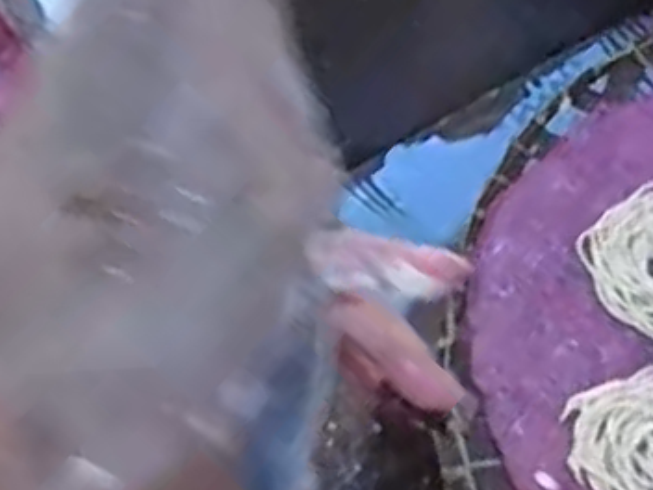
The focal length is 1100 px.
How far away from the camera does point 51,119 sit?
21.5 cm

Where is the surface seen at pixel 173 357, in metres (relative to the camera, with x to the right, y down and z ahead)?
(-0.026, 0.019, 0.195)

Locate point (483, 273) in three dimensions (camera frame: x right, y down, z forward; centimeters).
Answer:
(6.6, 1.2, 46.0)

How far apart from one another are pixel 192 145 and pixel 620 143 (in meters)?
0.329

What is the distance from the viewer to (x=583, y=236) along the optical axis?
0.467 m

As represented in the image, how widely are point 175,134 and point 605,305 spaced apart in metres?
0.292

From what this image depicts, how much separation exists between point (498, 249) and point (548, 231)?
0.025 meters

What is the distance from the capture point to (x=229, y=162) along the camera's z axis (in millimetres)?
202

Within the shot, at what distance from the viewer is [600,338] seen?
1.475 feet

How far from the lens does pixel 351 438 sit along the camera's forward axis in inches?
25.51

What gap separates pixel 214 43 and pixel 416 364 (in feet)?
0.391

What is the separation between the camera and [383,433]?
651 mm

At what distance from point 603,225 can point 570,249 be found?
0.018 m

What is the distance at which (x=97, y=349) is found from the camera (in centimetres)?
19.6

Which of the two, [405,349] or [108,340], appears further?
[405,349]

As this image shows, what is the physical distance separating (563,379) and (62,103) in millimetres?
282

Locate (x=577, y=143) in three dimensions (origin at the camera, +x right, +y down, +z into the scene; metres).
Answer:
(0.114, -0.046, 0.491)

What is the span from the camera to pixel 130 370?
19.5 centimetres

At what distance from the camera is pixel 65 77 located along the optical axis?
0.714ft
